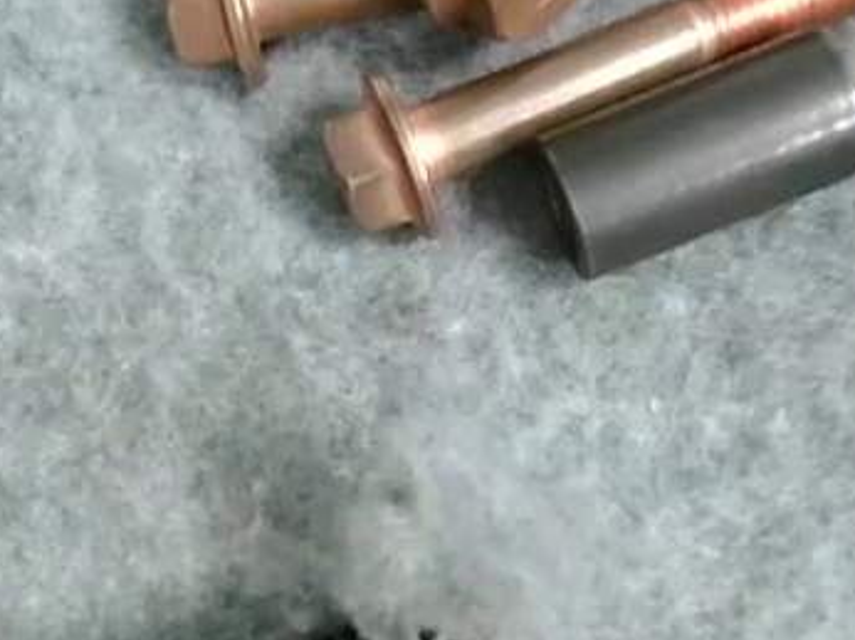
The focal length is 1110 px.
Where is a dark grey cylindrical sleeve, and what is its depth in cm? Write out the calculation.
Pixel: (705, 151)
Opposite edges: (679, 81), (734, 222)
Size in the image = √((734 − 679)² + (222 − 81)²) = 151 px
True size ≈ 1.7 cm
Depth = focal length × true size ÷ size in the image = 1110 × 1.7 ÷ 151 = 12.5 cm
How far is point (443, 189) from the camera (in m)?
0.13
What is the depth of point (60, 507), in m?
0.13
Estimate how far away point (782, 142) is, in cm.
12.6
